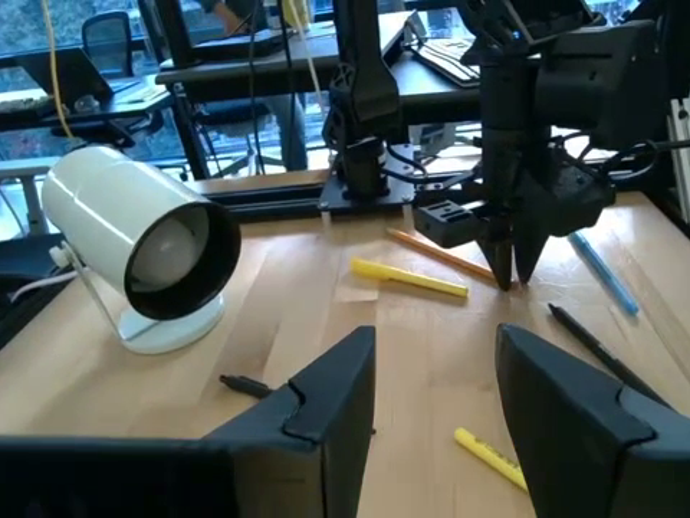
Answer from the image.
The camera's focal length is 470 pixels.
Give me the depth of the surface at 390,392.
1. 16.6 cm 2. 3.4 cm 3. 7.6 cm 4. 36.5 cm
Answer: 4
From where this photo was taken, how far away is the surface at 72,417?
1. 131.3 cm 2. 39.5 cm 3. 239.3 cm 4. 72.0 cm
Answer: 2
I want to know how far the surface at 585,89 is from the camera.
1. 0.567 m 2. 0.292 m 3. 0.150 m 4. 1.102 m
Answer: 2
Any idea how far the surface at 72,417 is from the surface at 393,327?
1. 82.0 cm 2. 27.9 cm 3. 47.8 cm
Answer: 2
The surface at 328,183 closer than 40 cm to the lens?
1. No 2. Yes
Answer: 1
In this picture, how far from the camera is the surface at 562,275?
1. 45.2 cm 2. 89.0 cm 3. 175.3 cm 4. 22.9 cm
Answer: 1
